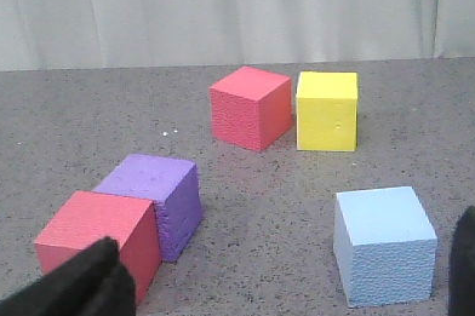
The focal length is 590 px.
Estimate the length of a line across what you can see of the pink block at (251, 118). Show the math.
True size ≈ 9.0 cm
Edge pixels: (250, 66), (252, 148)
Apparent size = √((252 - 250)² + (148 - 66)²) = 82 px
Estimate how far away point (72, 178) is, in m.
0.569
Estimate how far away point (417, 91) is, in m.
0.724
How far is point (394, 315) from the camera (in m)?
0.419
